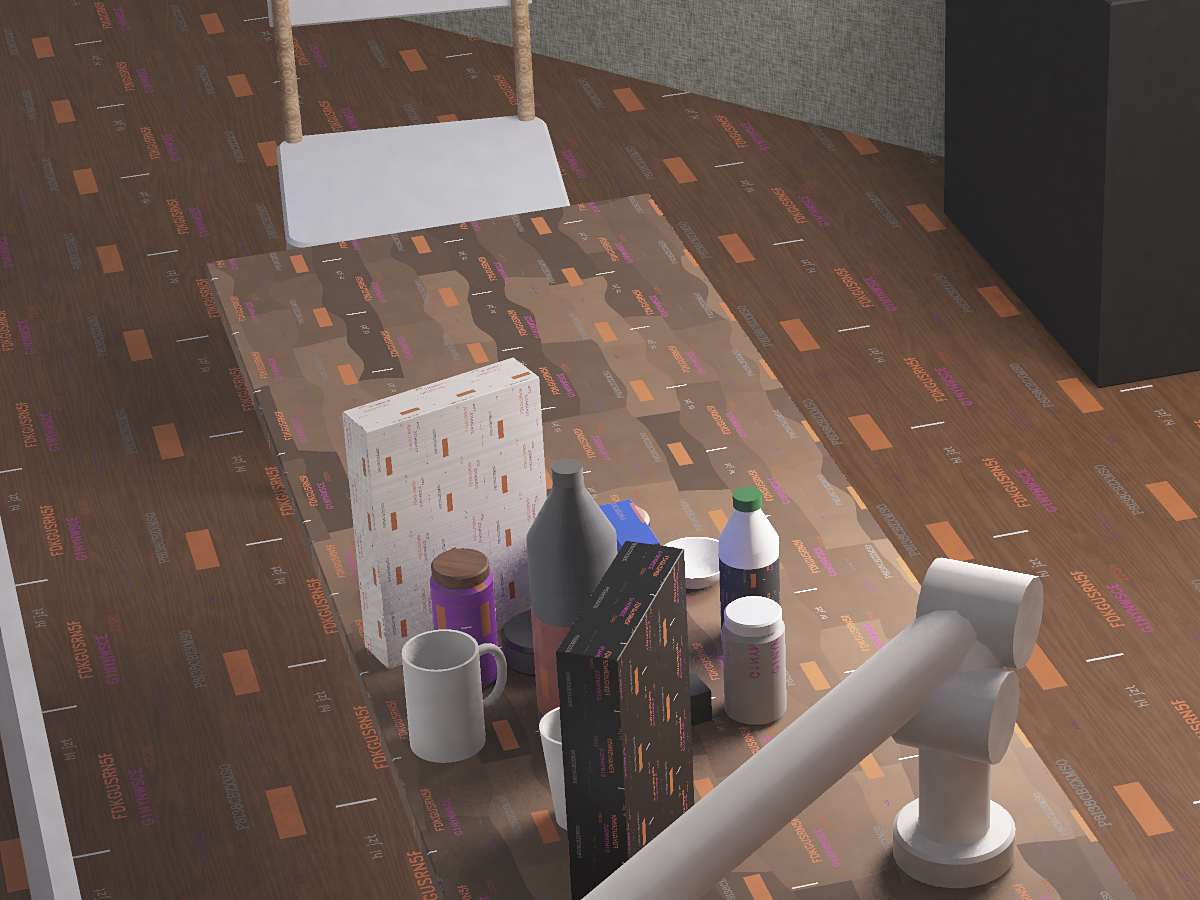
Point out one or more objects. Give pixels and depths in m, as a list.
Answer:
- box (443, 494): 3.285 m

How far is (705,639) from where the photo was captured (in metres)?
3.365

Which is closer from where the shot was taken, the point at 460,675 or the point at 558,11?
the point at 460,675

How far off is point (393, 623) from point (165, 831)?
111.3cm

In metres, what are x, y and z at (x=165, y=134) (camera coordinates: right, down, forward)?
(-0.868, -0.631, 6.377)

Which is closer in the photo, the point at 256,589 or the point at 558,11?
the point at 256,589

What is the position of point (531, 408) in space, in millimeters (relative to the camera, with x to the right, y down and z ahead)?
(-71, -43, 3300)

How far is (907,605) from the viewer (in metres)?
3.405

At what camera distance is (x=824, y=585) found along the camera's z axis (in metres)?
3.447

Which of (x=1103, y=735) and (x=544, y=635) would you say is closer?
(x=544, y=635)

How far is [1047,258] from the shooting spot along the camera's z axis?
5398 millimetres

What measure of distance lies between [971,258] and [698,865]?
306.1 centimetres

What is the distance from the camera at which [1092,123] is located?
16.722 feet

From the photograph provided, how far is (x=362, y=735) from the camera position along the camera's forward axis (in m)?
4.492

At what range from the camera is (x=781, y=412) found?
12.432 ft

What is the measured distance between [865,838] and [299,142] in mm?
2407

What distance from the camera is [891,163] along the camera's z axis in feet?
19.990

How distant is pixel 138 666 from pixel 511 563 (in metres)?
1.443
